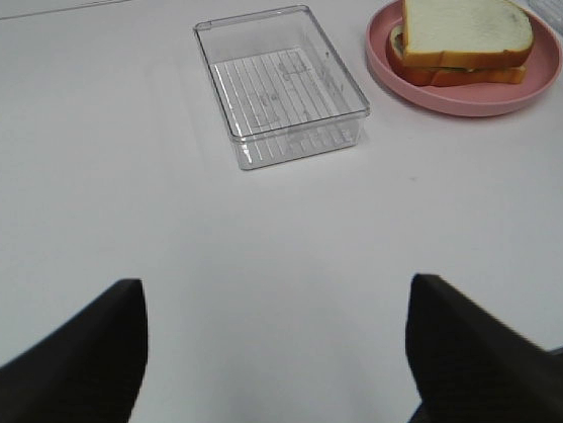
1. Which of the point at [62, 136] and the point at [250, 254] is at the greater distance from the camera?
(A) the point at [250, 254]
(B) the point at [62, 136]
(B)
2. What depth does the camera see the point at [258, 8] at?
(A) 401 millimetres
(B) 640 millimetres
(B)
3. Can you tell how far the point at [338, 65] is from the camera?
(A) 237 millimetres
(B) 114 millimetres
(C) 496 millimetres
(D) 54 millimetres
(C)
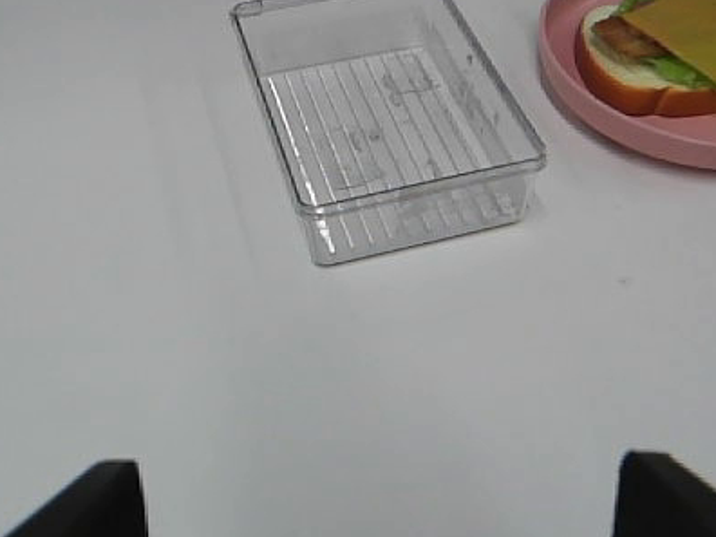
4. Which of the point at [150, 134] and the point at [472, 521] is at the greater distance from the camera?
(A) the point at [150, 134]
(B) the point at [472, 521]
(A)
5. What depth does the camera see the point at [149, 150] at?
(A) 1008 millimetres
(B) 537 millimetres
(B)
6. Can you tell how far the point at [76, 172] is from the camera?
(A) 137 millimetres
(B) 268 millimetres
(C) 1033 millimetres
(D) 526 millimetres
(D)
